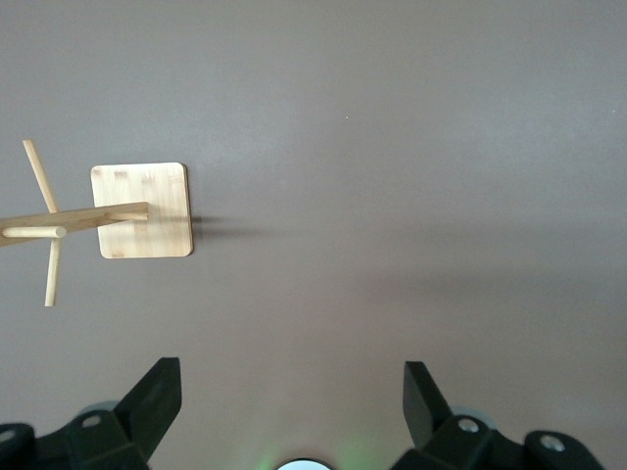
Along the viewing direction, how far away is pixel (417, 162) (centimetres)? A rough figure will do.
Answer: Close to 63 cm.
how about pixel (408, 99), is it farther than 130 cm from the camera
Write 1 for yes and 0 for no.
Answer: 0
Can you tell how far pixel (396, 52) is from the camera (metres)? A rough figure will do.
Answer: 0.60 m from the camera.
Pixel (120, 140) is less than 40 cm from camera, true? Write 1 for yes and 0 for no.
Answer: 0
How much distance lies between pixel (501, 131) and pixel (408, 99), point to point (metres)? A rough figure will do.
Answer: It comes to 0.16 m.
